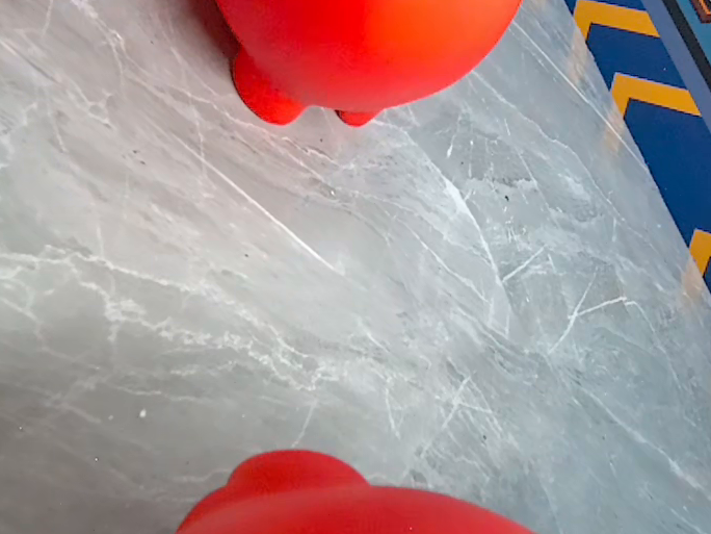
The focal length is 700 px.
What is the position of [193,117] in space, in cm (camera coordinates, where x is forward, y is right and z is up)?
(19.8, -4.5, 3.9)

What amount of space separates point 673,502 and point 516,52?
254 mm

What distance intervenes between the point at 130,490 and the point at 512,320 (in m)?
0.188

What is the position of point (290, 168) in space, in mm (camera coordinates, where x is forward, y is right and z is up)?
(221, -21, 29)

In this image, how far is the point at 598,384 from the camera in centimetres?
32.7

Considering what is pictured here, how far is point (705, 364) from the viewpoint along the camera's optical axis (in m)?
0.464

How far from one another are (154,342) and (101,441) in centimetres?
2.6

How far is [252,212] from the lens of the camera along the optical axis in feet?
0.656

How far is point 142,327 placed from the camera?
0.159 m

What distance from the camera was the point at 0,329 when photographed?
0.444ft

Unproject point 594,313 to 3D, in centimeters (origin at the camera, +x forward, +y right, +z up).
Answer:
(35.9, 12.3, -2.3)

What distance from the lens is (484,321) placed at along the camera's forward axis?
0.273 metres

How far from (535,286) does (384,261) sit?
0.109 metres

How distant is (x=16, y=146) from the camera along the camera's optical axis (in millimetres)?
154

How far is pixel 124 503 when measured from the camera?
13.9 cm

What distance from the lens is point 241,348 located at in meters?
0.177

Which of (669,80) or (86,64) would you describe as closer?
(86,64)

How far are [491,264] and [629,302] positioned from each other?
151 millimetres
